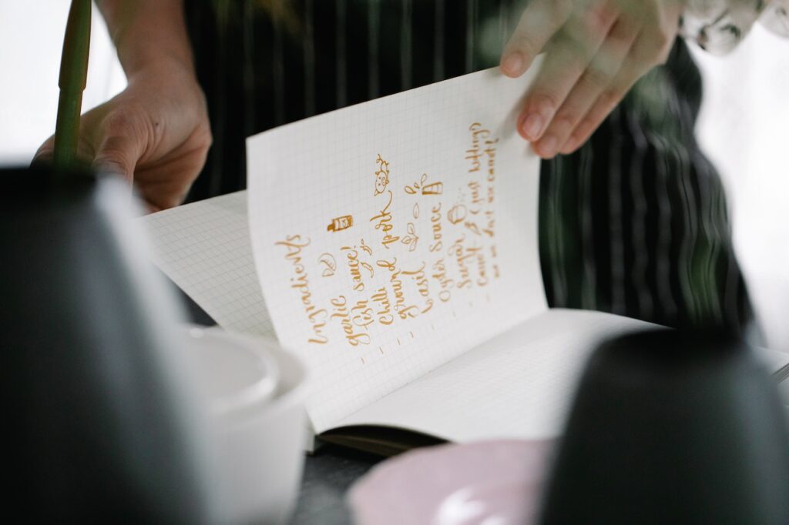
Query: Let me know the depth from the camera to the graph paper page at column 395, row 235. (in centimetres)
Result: About 75.7 cm.
